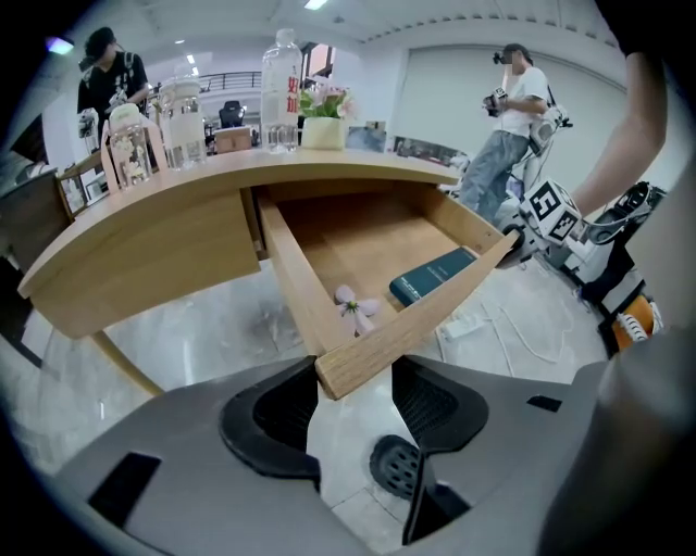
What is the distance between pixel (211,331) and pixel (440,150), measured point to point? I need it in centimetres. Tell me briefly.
Just about 333 centimeters.
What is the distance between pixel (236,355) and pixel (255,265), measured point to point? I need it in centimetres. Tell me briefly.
Just about 37 centimeters.
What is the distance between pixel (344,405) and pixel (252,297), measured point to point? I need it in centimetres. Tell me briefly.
Just about 47 centimeters.
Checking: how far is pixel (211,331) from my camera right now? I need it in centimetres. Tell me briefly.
That's 43 centimeters.
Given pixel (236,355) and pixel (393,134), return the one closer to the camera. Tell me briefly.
Pixel (236,355), by the look of it.
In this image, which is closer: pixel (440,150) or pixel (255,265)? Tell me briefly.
Pixel (255,265) is nearer the lens.
